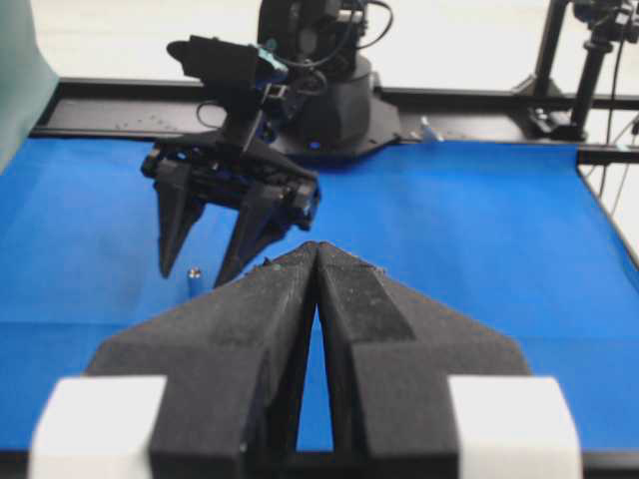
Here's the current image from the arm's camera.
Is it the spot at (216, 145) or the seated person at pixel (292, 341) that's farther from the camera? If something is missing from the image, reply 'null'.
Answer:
null
Give the pixel coordinates of a black frame rail. If something is missing from the image, reply 'null'.
Answer:
(479, 100)
Looking at this photo, what's the depth of the spot at (377, 322)?
Answer:
7.1cm or so.
Please report the distance between the lens and the spot at (550, 364).
Answer:
Its depth is about 48.6cm.
